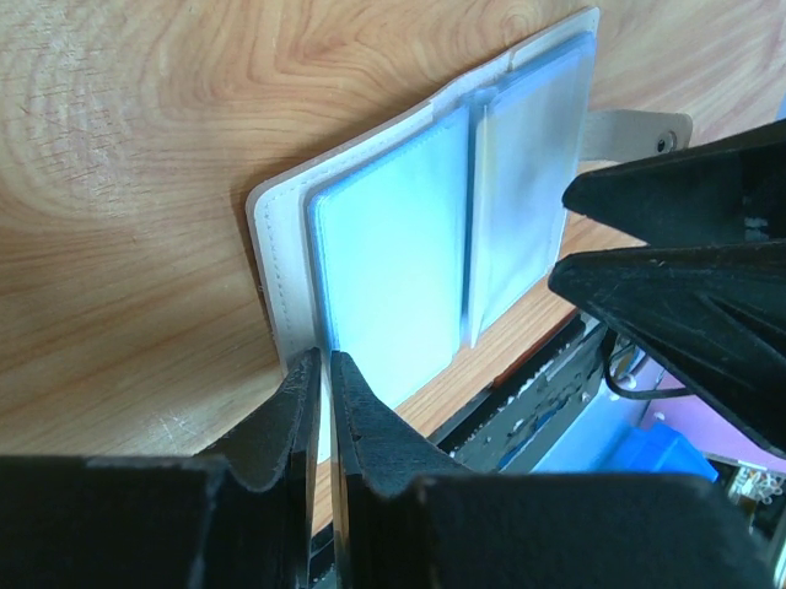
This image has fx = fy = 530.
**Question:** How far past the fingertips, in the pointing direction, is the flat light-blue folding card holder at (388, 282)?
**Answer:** 0.8 in

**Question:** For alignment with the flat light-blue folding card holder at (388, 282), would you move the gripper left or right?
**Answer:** right

